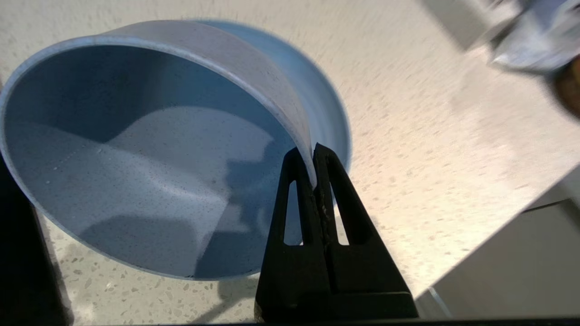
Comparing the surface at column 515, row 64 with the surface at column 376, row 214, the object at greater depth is the surface at column 515, row 64.
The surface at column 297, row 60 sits 26.7 cm from the camera.
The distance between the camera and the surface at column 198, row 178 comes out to 19.1 cm.
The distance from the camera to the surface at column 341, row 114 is 25.1 cm.
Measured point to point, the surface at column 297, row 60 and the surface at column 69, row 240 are 22.3 cm apart.
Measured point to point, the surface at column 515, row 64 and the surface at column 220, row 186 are 37.6 cm apart.
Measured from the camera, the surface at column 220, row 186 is 19.4 cm away.
